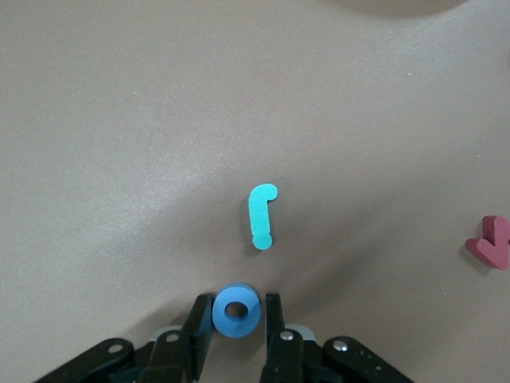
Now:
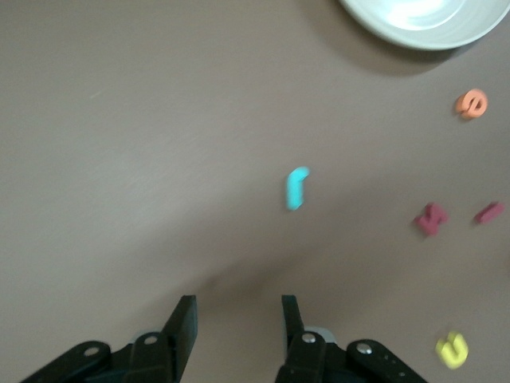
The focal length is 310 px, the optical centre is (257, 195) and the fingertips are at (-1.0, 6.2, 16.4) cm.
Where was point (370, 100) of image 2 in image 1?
[374, 61]
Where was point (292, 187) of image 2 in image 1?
[257, 213]
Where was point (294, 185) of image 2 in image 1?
[260, 209]
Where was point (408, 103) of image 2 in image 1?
[434, 58]
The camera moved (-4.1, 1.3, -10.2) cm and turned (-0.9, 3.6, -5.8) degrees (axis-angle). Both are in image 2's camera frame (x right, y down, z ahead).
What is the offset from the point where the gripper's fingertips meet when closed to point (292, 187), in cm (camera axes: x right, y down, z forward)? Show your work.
In image 1: (257, 213)
Lens distortion: small
Without the rotation = (257, 213) rotated by (0.9, -3.6, 5.8) degrees = (236, 207)
Shift in x = 236 - 292 = -56 px
Pixels from centre = 236 - 257 = -21 px
Depth = (focal length * move right - pixels from centre * move ahead) / shift = (310 * (-4.1) - (-21) * (-10.2)) / (-56) = (-1271 - 214.2) / (-56) = -1485.2 / (-56) = 26.5 cm
Right of the camera = (x - centre x) * depth / focal length = (292 - 257) * 26.5 / 310 = 3.0 cm
Down from the camera = (y - centre y) * depth / focal length = (187 - 195) * 26.5 / 310 = -0.7 cm
From the fingertips = (right, down, depth) - fingertips = (3.0, -0.7, 26.5) - (-1.0, 6.2, 16.4) = (4.0, -6.9, 10.1) cm
Is that point where the fingertips would close? no
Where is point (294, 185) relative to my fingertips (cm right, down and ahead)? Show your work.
In image 1: (260, 209)
Lens distortion: small
Without the rotation = (260, 209) rotated by (0.9, -3.6, 5.8) degrees = (239, 203)
Shift in x = 239 - 294 = -55 px
Pixels from centre = 239 - 257 = -18 px
Depth = (focal length * move right - pixels from centre * move ahead) / shift = (310 * (-4.1) - (-18) * (-10.2)) / (-55) = (-1271 - 183.6) / (-55) = -1454.6 / (-55) = 26.4 cm
Right of the camera = (x - centre x) * depth / focal length = (294 - 257) * 26.4 / 310 = 3.2 cm
Down from the camera = (y - centre y) * depth / focal length = (185 - 195) * 26.4 / 310 = -0.9 cm
From the fingertips = (right, down, depth) - fingertips = (3.2, -0.9, 26.4) - (-1.0, 6.2, 16.4) = (4.2, -7.1, 10.0) cm
Is that point where the fingertips would close? no
